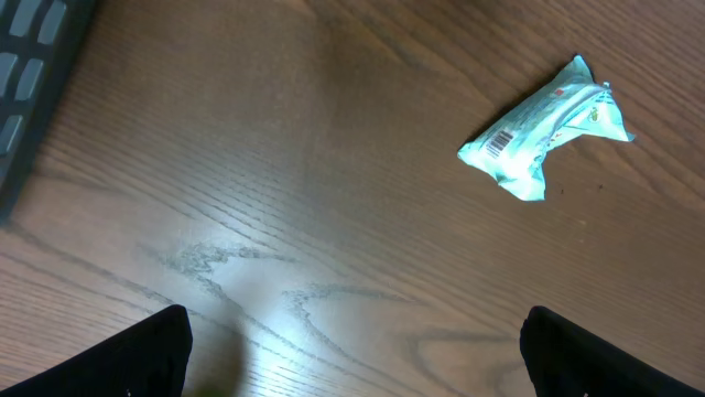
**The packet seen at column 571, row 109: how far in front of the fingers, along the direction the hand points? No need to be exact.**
Approx. 19 centimeters

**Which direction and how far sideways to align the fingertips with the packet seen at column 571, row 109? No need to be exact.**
Right by 16 centimeters

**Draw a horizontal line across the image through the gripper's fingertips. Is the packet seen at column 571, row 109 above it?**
Yes

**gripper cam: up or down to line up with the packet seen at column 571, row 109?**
Up

